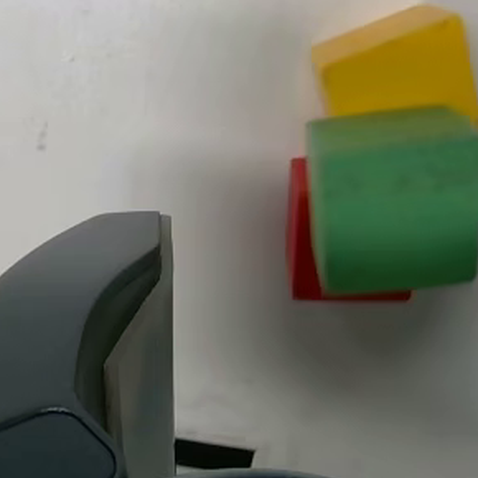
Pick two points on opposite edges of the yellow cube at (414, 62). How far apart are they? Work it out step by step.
Physical size ≈ 4.7 cm
Edges: (311, 54), (471, 67)
Apparent size = sqrt((471 - 311)^2 + (67 - 54)^2) = 161 px
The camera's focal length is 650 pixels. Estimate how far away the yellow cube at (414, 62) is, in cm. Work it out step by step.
Depth = focal length * physical size / apparent size = 650 * 4.7 / 161 = 19.0 cm
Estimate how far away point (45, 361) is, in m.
0.085
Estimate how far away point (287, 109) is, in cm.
23.0
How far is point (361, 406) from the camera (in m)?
0.290
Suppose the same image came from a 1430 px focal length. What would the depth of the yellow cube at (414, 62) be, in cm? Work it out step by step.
Depth = focal length * physical size / apparent size = 1430 * 4.7 / 161 = 41.7 cm
